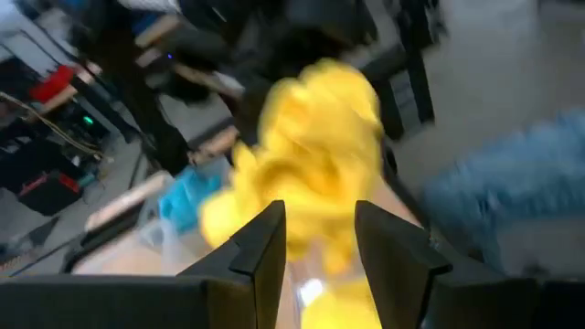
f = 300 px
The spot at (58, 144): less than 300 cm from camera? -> No.
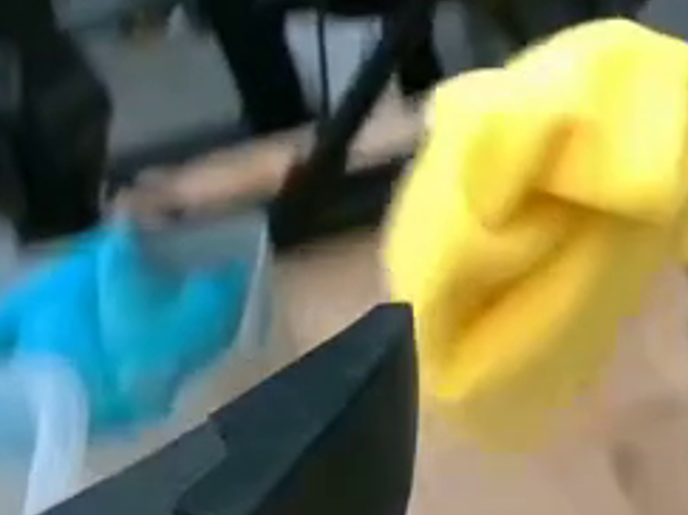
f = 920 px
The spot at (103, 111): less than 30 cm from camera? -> No.
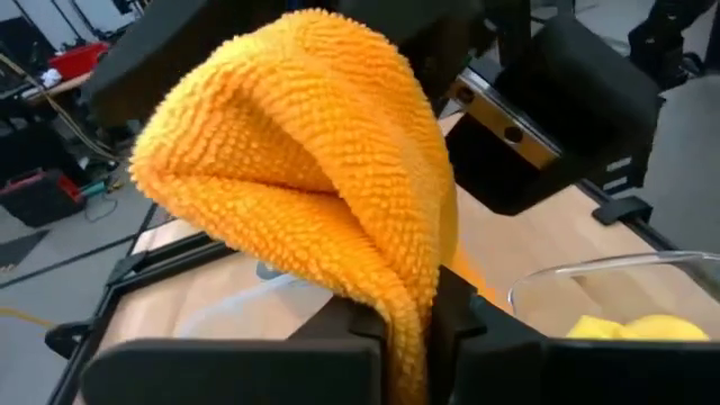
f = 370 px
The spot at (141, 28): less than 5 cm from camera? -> No.
